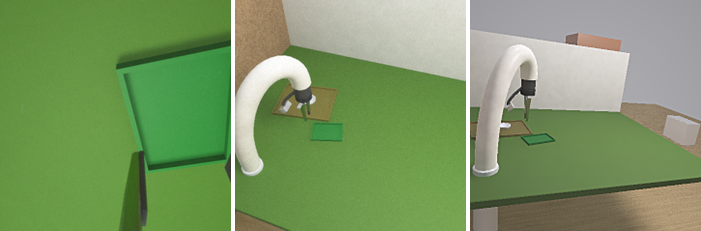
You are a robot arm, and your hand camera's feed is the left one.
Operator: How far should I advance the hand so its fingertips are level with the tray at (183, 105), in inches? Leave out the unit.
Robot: 4.9
